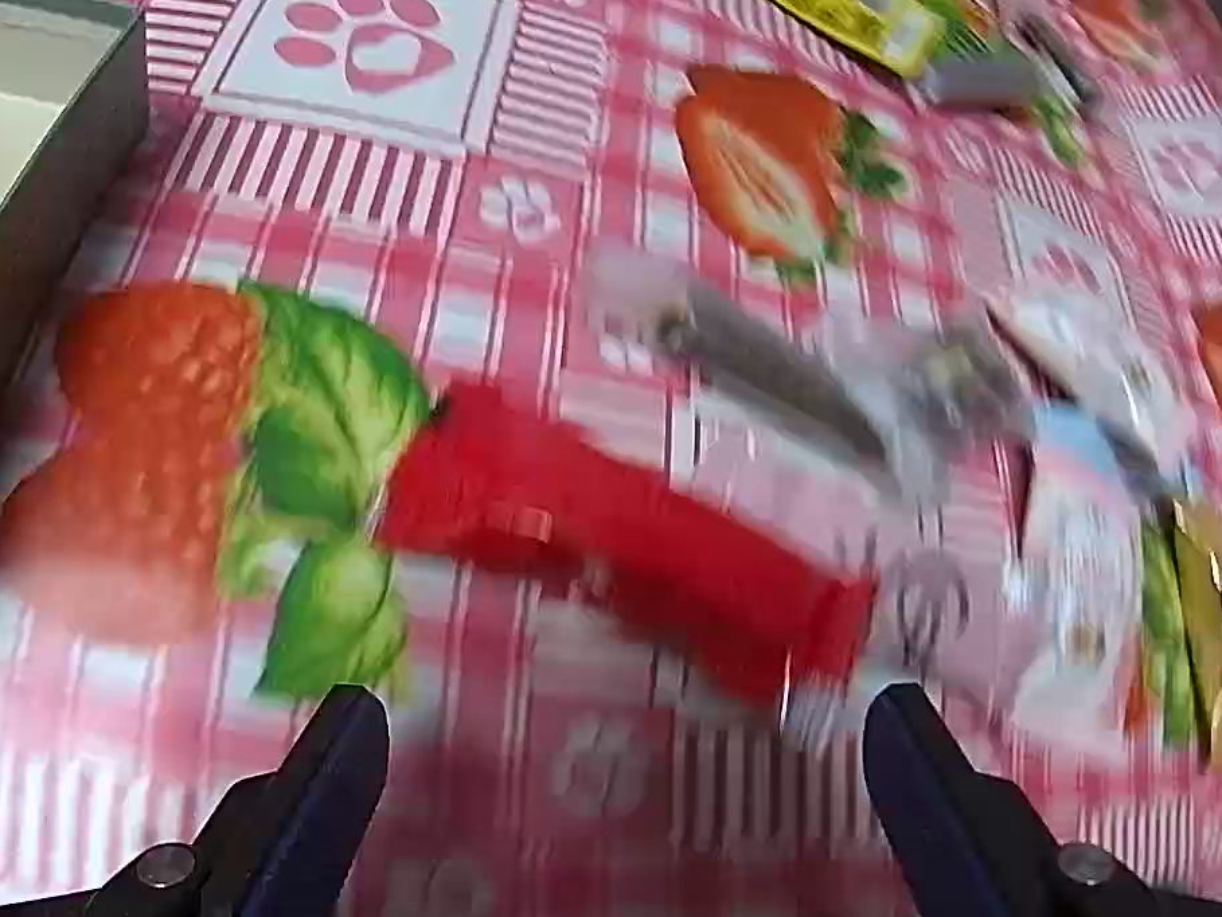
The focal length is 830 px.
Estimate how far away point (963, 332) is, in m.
0.20
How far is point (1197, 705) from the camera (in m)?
0.23
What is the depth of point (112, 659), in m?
0.12
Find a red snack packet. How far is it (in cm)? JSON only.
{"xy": [506, 487], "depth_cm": 14.5}
